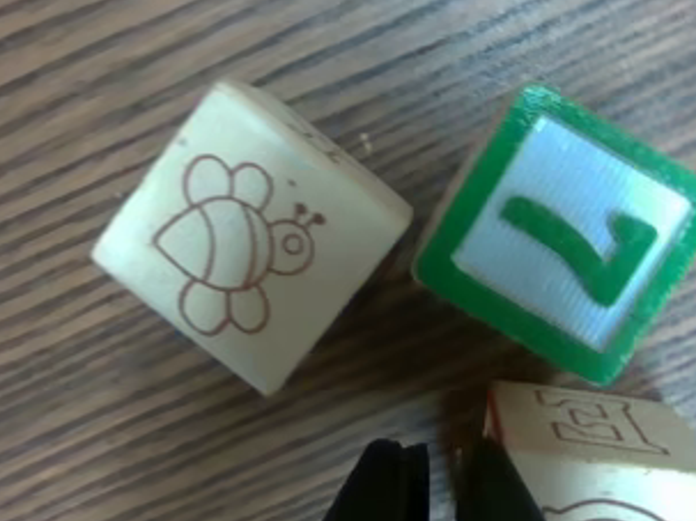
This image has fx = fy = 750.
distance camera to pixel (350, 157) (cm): 11.8
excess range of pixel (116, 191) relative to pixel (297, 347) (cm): 3.2
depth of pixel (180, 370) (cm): 13.2
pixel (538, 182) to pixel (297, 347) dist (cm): 3.7
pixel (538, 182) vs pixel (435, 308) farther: pixel (435, 308)
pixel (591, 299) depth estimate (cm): 9.2
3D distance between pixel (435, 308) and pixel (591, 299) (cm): 3.7
